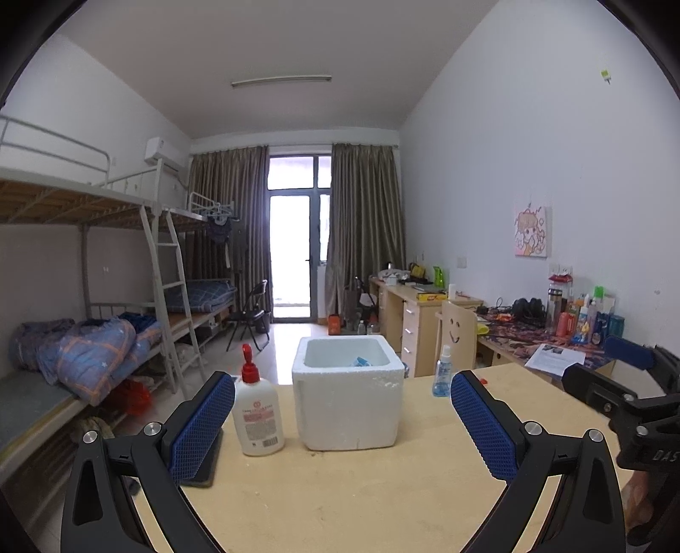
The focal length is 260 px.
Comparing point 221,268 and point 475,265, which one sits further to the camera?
point 221,268

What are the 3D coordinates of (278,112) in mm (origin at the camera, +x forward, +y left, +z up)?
(2906, 882, 2542)

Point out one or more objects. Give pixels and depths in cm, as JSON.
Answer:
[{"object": "lotion bottle", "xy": [257, 414], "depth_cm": 35.9}, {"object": "blue spray bottle", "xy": [442, 372], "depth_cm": 56.3}, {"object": "wooden table", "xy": [361, 501], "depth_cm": 28.5}, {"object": "white foam box", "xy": [348, 391], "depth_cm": 37.7}]

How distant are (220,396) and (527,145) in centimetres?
183.6

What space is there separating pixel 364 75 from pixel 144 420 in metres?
3.764

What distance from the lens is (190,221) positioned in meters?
2.387

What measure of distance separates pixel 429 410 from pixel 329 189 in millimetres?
3729

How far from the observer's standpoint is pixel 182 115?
2449 millimetres

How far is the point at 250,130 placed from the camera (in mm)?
3310

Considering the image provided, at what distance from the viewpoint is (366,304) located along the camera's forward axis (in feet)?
10.373

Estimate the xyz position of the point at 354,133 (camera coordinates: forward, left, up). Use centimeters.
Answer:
(348.7, -19.9, 251.8)

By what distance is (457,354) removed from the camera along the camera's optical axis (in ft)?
3.774

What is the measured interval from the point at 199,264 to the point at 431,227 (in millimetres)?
3259

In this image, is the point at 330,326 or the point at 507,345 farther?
the point at 330,326

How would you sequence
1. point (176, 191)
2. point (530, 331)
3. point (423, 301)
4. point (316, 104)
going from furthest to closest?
point (176, 191) → point (316, 104) → point (423, 301) → point (530, 331)

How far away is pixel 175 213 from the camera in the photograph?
71.58 inches

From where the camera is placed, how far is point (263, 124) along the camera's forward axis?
3191 millimetres

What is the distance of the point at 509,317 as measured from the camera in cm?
119.5
